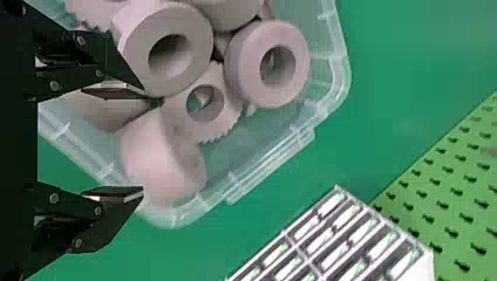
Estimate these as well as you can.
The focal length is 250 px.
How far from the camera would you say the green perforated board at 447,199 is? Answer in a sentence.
That's 60.2 cm.
